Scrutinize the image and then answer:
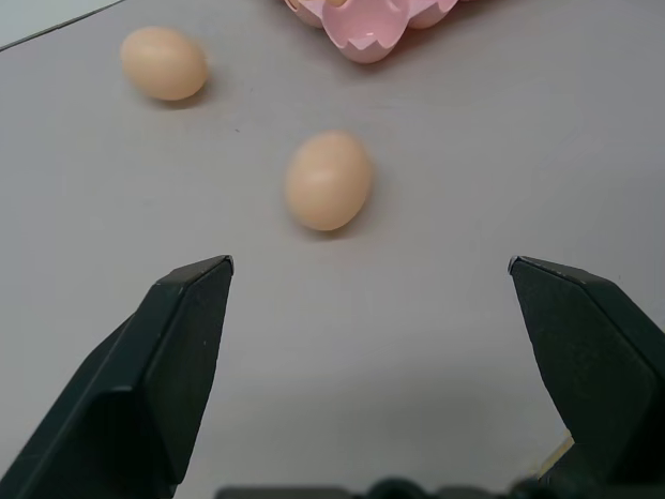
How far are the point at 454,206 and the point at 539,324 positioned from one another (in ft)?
0.372

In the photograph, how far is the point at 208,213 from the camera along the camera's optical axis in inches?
7.95

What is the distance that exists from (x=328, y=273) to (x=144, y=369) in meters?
0.125

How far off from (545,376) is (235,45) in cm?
26.0

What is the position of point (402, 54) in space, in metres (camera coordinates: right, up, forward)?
(0.042, 0.120, 0.256)

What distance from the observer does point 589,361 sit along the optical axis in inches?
2.85

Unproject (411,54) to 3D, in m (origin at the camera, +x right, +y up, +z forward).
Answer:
(0.048, 0.119, 0.256)

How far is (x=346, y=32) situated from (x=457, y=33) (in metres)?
0.075

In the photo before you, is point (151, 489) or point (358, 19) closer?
point (151, 489)

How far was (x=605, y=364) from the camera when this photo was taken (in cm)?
6.9

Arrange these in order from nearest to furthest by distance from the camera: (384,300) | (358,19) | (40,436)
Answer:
(40,436) → (384,300) → (358,19)

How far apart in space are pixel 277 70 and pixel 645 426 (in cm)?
24.7

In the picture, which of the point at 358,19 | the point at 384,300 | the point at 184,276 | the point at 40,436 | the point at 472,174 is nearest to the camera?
the point at 40,436

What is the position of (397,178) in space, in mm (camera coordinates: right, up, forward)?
(32, 35, 206)

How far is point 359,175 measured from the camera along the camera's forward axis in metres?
0.179

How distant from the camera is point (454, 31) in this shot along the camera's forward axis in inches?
10.44

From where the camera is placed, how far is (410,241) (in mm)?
188

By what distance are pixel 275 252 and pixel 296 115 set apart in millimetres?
88

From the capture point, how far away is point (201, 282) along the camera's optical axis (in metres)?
0.079

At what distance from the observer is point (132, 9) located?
29.2cm

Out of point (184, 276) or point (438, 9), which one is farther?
point (438, 9)

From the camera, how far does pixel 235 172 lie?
214 millimetres
